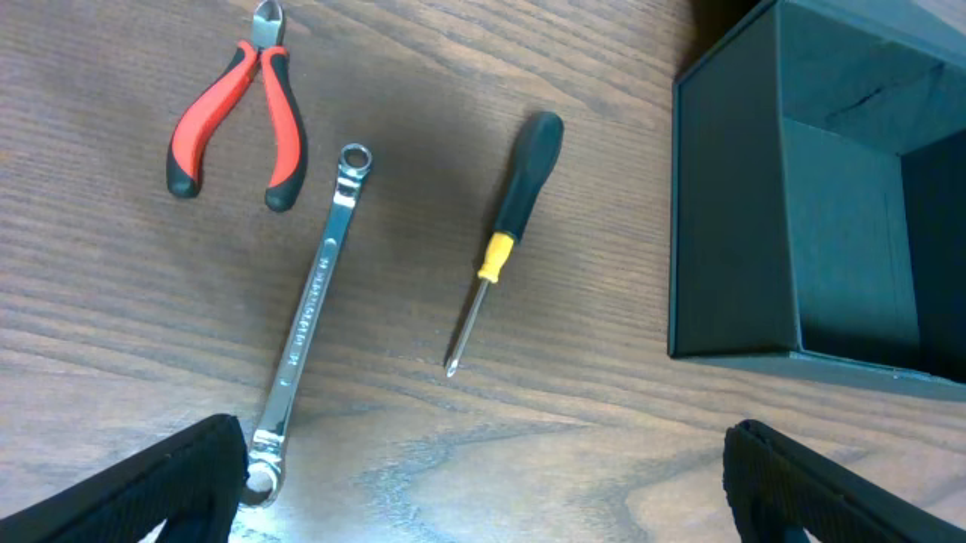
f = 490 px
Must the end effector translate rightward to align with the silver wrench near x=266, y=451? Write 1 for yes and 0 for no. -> 0
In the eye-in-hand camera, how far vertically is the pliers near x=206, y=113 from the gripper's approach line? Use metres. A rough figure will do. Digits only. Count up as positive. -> 0.04
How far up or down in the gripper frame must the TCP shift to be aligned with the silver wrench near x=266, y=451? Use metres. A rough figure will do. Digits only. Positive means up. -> -0.08
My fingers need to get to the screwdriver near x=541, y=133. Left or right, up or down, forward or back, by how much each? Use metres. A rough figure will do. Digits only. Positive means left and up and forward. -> [-0.03, 0.02, 0.19]
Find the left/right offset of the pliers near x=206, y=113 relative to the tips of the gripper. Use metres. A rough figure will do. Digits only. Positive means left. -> 0.13
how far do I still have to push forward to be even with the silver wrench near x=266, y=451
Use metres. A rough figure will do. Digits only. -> 0.08
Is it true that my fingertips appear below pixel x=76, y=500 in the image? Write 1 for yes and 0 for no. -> 0
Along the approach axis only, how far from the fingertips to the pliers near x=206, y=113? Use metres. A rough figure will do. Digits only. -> 0.16
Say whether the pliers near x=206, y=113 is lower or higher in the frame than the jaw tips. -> higher
